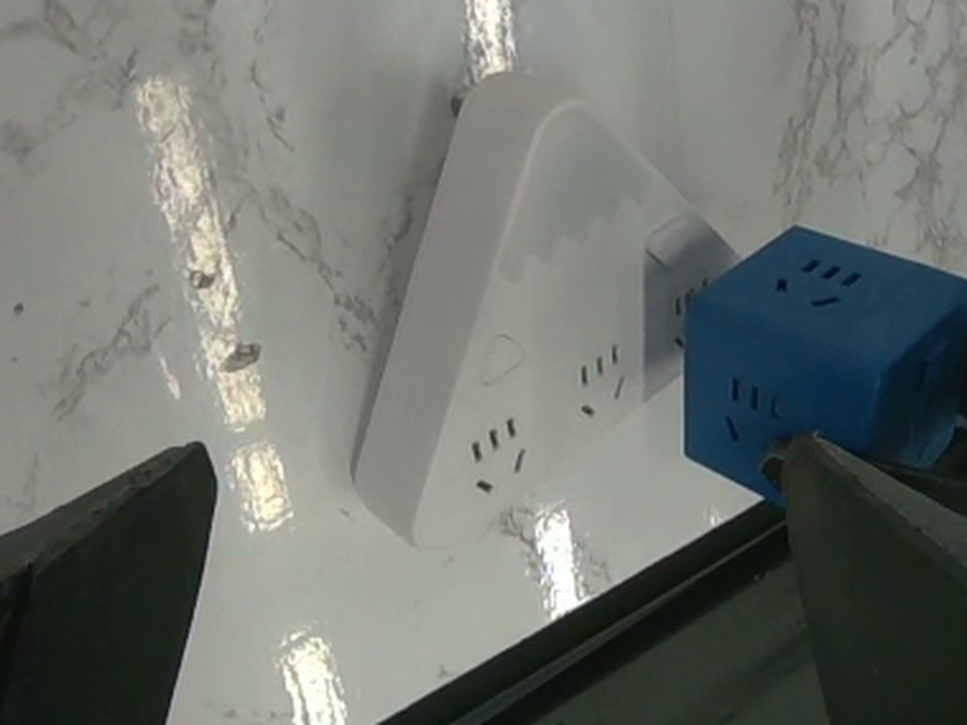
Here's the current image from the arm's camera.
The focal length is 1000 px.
To drag the white power strip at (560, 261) away from the cube at (833, 338), should I pull it leftward in the picture? Yes
If the arm adds an item to the left end of the row formed by the white power strip and the cube at (833, 338), which one does it go next to, the cube at (833, 338) or the white power strip? The white power strip
